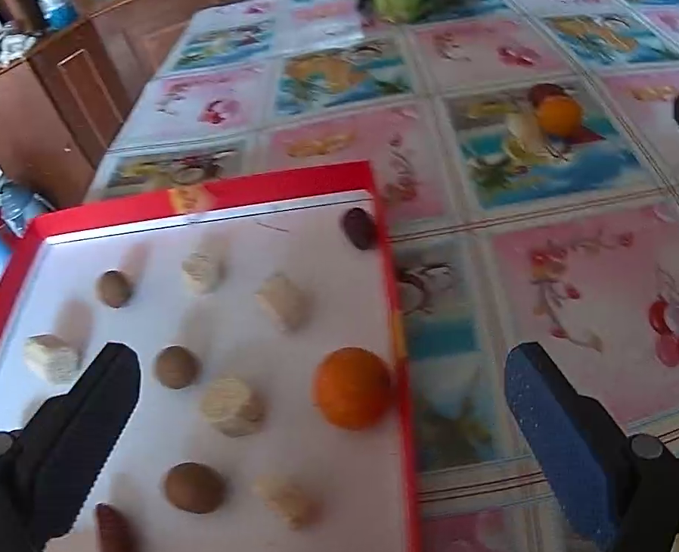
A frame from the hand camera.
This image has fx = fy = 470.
| the red-rimmed tray at (405, 403) depth estimate | 7.0 in |
| the spot at (111, 258) depth estimate | 11.5 in |
| the spot at (7, 537) depth estimate | 1.8 in |
| the spot at (534, 319) depth estimate | 8.5 in |
| the spot at (17, 341) depth estimate | 10.1 in |
| the spot at (547, 148) depth estimate | 11.4 in |
| distance from the red-rimmed tray at (405, 403) to the spot at (534, 319) | 3.3 in |
| Euclidean the spot at (41, 289)–the spot at (547, 148) | 14.5 in |
